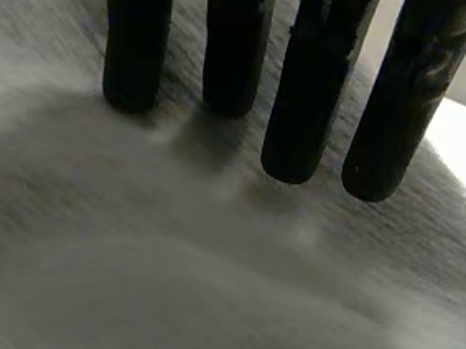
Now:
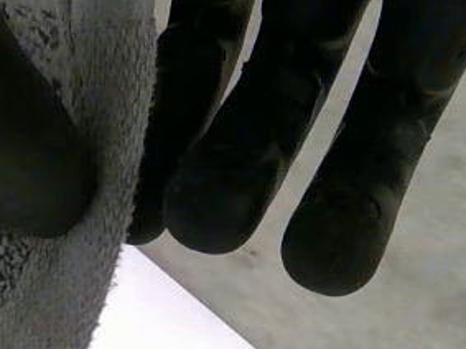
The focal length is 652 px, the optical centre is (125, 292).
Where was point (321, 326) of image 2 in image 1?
out of view
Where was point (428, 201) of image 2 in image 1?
out of view
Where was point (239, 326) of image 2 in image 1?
out of view
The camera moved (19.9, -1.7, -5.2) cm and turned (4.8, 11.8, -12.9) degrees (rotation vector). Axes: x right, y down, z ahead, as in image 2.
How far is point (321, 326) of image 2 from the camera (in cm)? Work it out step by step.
In image 1: out of view, so can't triangulate
Estimated depth: about 65.6 cm
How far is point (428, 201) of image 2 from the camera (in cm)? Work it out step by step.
In image 1: out of view, so can't triangulate
Estimated depth: about 59.8 cm
